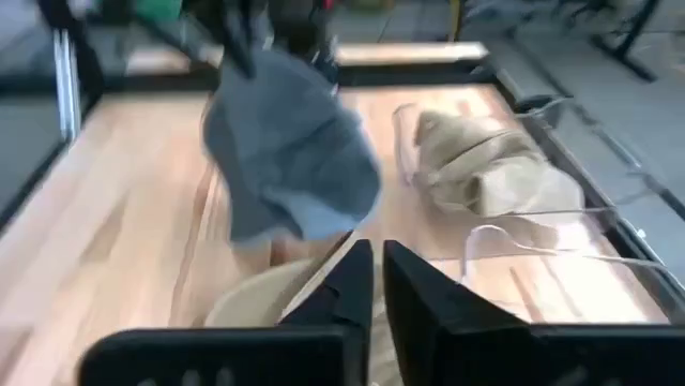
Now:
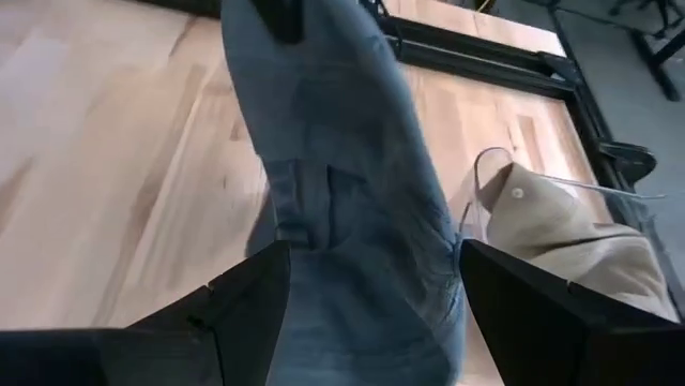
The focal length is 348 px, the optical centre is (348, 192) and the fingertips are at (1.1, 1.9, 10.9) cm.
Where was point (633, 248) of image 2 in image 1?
[513, 138]
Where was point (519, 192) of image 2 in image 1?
[430, 124]
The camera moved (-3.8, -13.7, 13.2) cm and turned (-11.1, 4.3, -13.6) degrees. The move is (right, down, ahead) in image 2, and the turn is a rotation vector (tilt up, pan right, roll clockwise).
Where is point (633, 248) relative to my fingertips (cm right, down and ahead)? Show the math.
In image 1: (513, 138)
Lens distortion: small
With the camera's turn undone = (513, 138) rotated by (11.1, -4.3, 13.6) degrees = (504, 108)
Shift in y = 108 - 248 = -140 px
Pixels from centre = 108 - 192 = -84 px
Depth = (focal length × move down - pixels from centre × move ahead) / shift = (348 × (-13.7) - (-84) × 13.2) / (-140) = (-4767.6 - (-1108.8)) / (-140) = -3658.8 / (-140) = 26.1 cm
Right of the camera ≈ 21.6 cm
Down from the camera ≈ 4.2 cm
Offset = (right, down, depth) - fingertips = (21.6, 4.2, 26.1) - (1.1, 1.9, 10.9) = (20.5, 2.3, 15.2) cm
Would the fingertips close on that exact spot? no
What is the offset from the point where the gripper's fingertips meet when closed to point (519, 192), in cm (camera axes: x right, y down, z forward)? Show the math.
In image 1: (430, 124)
Lens distortion: small
With the camera's turn undone = (430, 124) rotated by (11.1, -4.3, 13.6) degrees = (429, 72)
Shift in y = 72 - 192 = -120 px
Pixels from centre = 72 - 192 = -120 px
Depth = (focal length × move down - pixels from centre × move ahead) / shift = (348 × (-13.7) - (-120) × 13.2) / (-120) = (-4767.6 - (-1584)) / (-120) = -3183.6 / (-120) = 26.5 cm
Right of the camera = (x - centre x) × depth / focal length = (519 - 348) × 26.5 / 348 = 13.0 cm
Down from the camera = (y - centre y) × depth / focal length = (192 - 192) × 26.5 / 348 = 0.0 cm
Offset = (right, down, depth) - fingertips = (13.0, 0.0, 26.5) - (1.1, 1.9, 10.9) = (11.9, -1.9, 15.6) cm
Would the fingertips close on that exact spot? no
